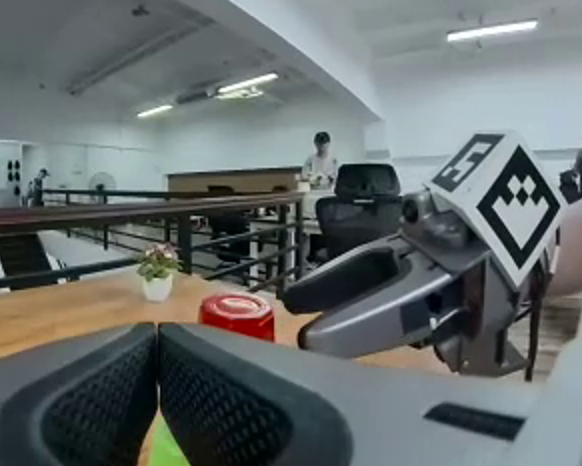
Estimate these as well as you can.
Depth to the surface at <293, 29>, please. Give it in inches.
83.1
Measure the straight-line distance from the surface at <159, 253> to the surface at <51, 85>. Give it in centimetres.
555.3
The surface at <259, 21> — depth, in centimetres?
164.5
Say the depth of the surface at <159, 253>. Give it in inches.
28.1
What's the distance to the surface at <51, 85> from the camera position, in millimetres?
3760
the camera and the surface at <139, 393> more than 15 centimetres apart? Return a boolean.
false
